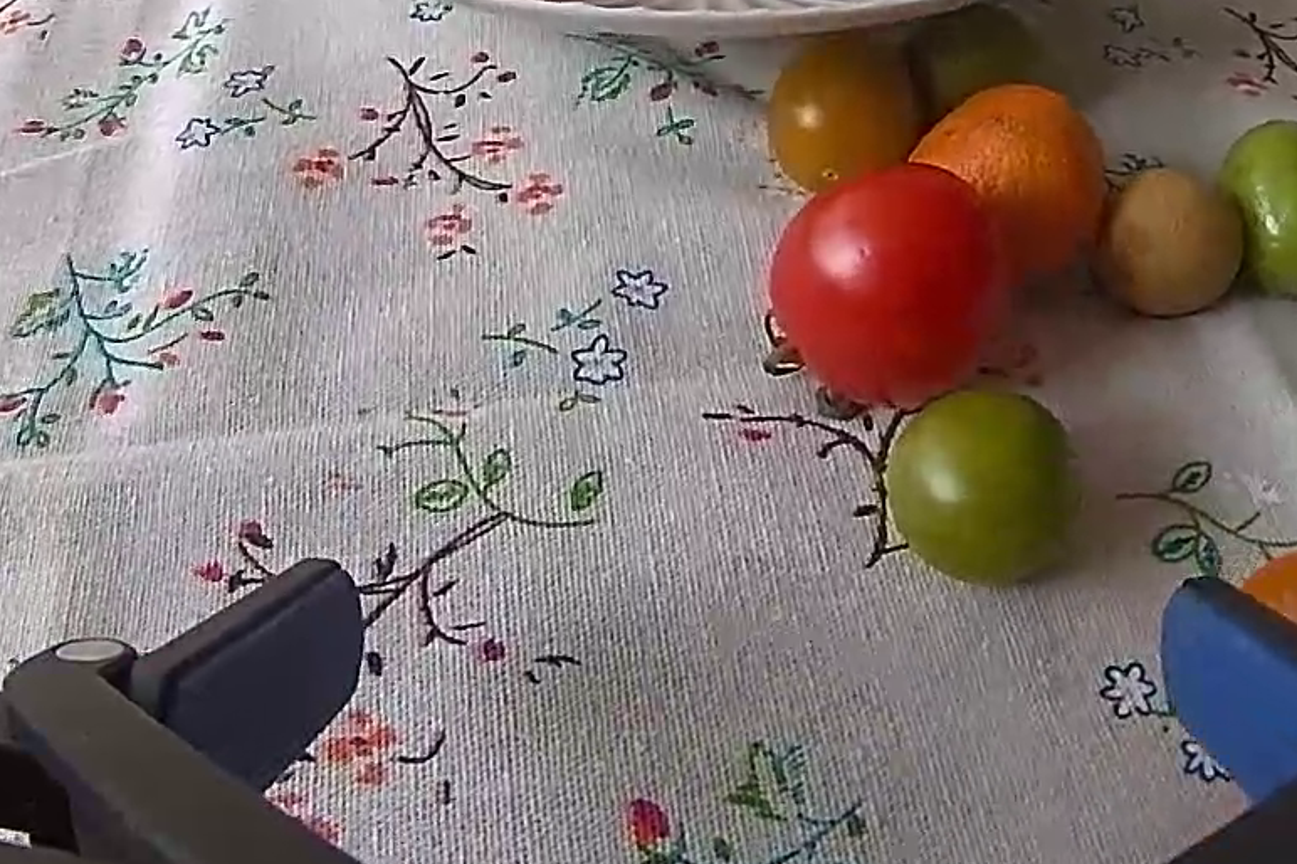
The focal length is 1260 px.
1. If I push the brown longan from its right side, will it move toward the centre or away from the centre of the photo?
Toward the centre.
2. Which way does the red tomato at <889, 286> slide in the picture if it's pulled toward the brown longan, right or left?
Right.
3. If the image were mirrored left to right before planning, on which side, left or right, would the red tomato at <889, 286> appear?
Left.
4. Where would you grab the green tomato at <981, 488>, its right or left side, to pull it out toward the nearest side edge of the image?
Right.
